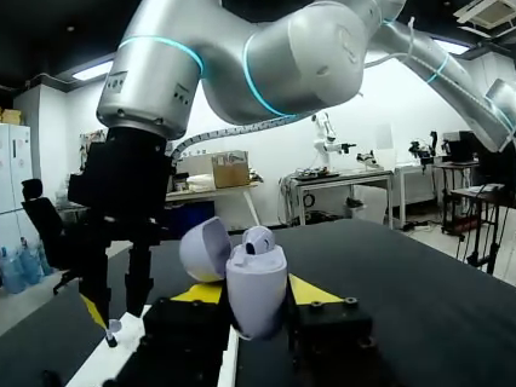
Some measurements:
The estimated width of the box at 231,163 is 0.34m.
